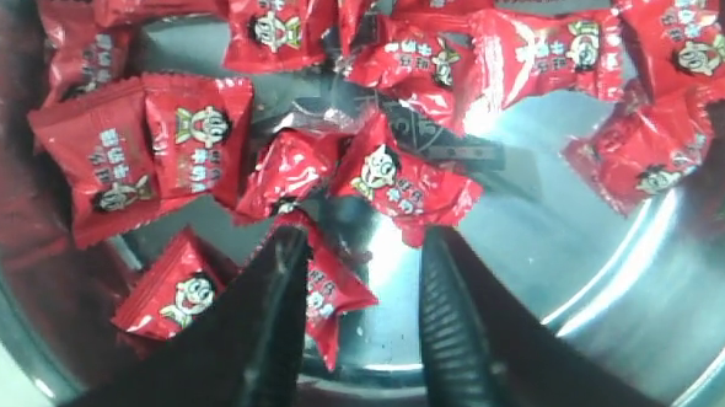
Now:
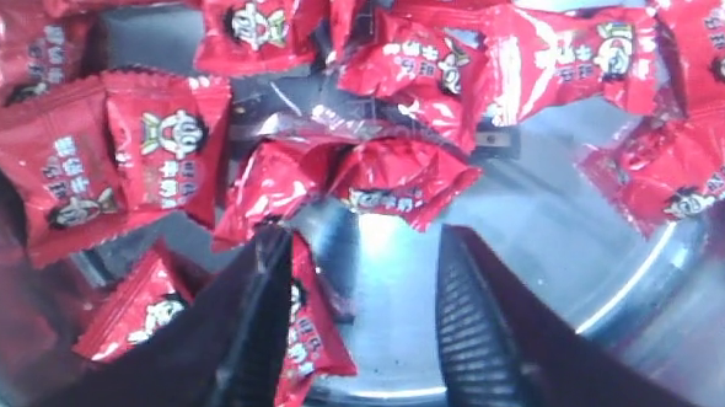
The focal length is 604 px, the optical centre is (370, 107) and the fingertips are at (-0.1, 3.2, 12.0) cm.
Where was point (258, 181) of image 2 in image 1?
[276, 166]
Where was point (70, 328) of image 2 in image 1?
[109, 302]
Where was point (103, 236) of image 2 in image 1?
[139, 221]
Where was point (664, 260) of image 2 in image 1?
[641, 236]
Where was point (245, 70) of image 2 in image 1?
[265, 70]
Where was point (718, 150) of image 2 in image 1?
[680, 131]
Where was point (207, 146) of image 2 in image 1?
[231, 138]
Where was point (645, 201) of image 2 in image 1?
[619, 179]
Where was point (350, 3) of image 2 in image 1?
[355, 8]
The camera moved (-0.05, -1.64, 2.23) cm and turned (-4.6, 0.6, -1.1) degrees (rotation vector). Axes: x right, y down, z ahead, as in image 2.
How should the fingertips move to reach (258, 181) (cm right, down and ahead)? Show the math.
Match in image 1: (276, 166)
Lens distortion: small
Without the rotation = (276, 166) rotated by (4.6, -0.6, 1.1) degrees = (269, 116)
Shift in y = 116 - 181 = -65 px
Pixels from centre = 116 - 107 = 9 px
Depth = (focal length * move down - pixels from centre * move ahead) / shift = (604 * (-1.64) - 9 * 2.23) / (-65) = (-990.56 - 20.07) / (-65) = -1010.63 / (-65) = 15.5 cm
Right of the camera = (x - centre x) * depth / focal length = (258 - 370) * 15.5 / 604 = -2.9 cm
Down from the camera = (y - centre y) * depth / focal length = (181 - 107) * 15.5 / 604 = 1.9 cm
Offset = (right, down, depth) - fingertips = (-2.9, 1.9, 15.5) - (-0.1, 3.2, 12.0) = (-2.8, -1.3, 3.5) cm
Would closing now pinch that exact spot? no
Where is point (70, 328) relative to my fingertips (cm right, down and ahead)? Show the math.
Match in image 1: (109, 302)
Lens distortion: small
Without the rotation = (109, 302) rotated by (4.6, -0.6, 1.1) degrees = (104, 245)
Shift in y = 245 - 328 = -83 px
Pixels from centre = 245 - 107 = 138 px
Depth = (focal length * move down - pixels from centre * move ahead) / shift = (604 * (-1.64) - 138 * 2.23) / (-83) = (-990.56 - 307.74) / (-83) = -1298.3 / (-83) = 15.6 cm
Right of the camera = (x - centre x) * depth / focal length = (70 - 370) * 15.6 / 604 = -7.7 cm
Down from the camera = (y - centre y) * depth / focal length = (328 - 107) * 15.6 / 604 = 5.7 cm
Offset = (right, down, depth) - fingertips = (-7.7, 5.7, 15.6) - (-0.1, 3.2, 12.0) = (-7.6, 2.5, 3.6) cm
Would closing now pinch that exact spot? no
